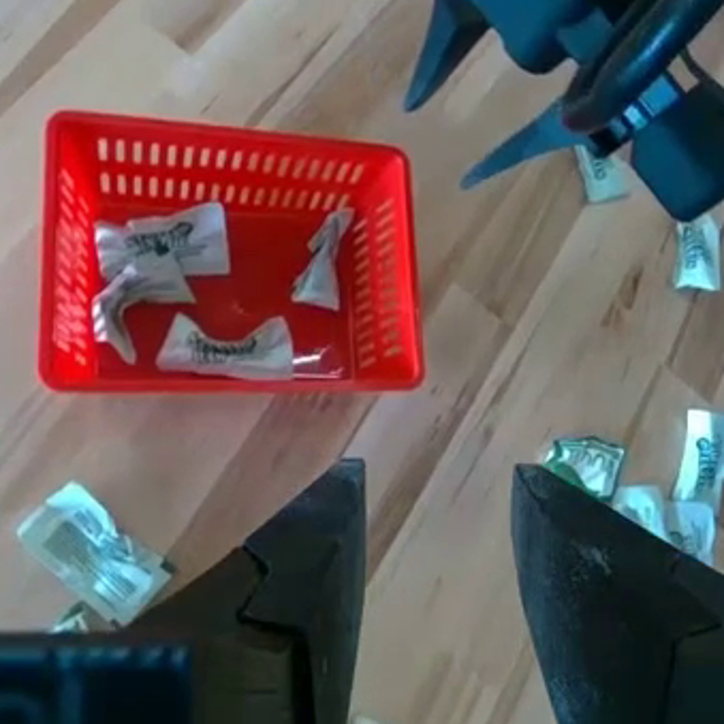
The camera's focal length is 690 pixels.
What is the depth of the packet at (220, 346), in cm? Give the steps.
Actual size ≈ 5.9 cm
Opposite edges: (164, 344), (292, 350)
Size in the image = √((292 - 164)² + (350 - 344)²) = 128 px
Distance from the camera = focal length × actual size / size in the image = 690 × 5.9 / 128 = 31.8 cm
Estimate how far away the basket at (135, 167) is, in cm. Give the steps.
Actual size ≈ 15.0 cm
Opposite edges: (43, 252), (413, 252)
Size in the image = 413 - 43 = 370 px
Distance from the camera = focal length × actual size / size in the image = 690 × 15.0 / 370 = 28.0 cm
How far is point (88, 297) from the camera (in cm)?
30.3
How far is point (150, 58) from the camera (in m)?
0.347
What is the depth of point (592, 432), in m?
0.390
